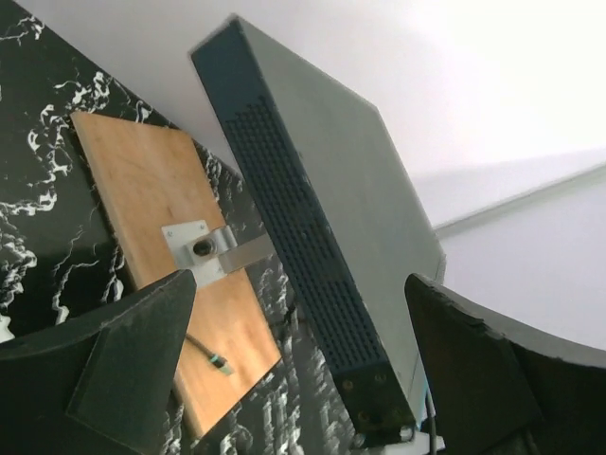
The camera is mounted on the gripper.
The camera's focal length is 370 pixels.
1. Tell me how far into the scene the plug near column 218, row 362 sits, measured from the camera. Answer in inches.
approximately 19.9in
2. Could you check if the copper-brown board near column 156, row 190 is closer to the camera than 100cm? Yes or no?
yes
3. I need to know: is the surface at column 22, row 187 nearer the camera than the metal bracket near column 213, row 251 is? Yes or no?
yes
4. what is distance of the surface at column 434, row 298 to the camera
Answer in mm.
approximately 119mm
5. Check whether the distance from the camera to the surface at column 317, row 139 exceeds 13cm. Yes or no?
yes
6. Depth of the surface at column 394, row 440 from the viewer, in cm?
approximately 22.3cm
